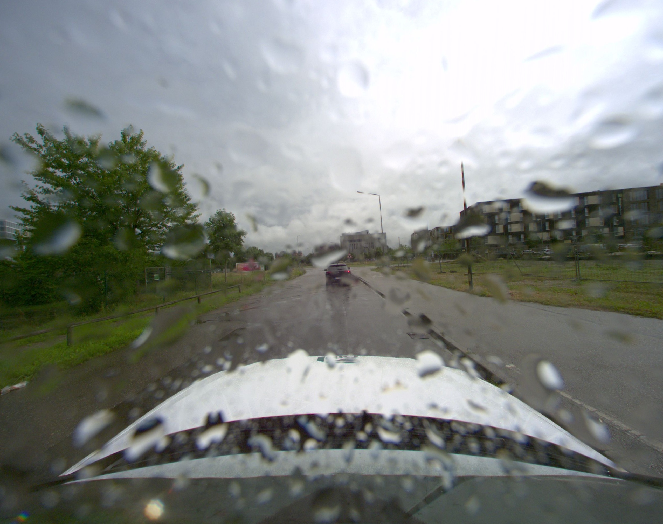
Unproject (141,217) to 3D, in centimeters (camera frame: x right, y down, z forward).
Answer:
(-1097, -255, 1467)

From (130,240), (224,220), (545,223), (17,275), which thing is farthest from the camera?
(545,223)

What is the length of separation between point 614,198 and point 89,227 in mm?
104128

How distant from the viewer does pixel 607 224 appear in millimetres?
66742

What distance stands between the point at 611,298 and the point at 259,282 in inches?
861

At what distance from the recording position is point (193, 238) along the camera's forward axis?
1583 cm

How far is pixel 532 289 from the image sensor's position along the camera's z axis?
885 centimetres

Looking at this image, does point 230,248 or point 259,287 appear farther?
point 230,248

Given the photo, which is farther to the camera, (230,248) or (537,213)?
(537,213)

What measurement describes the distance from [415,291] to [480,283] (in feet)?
11.1

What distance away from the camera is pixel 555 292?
7.84 m

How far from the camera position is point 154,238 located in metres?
15.3

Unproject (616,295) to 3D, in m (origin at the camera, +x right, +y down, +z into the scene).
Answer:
(7.73, 0.90, 6.74)

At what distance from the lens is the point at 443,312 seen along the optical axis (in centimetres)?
663

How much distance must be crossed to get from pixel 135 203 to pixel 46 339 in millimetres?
8306

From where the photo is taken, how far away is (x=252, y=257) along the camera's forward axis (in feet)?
160

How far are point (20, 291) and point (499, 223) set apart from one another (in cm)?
8832

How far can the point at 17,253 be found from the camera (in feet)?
50.2

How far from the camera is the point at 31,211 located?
1214cm

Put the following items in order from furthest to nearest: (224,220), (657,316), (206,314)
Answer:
(224,220) → (206,314) → (657,316)

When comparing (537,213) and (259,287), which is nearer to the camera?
(259,287)

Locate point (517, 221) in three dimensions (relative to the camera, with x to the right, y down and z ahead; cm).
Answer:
(5287, -1138, 7064)

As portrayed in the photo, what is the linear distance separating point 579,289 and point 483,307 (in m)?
4.01
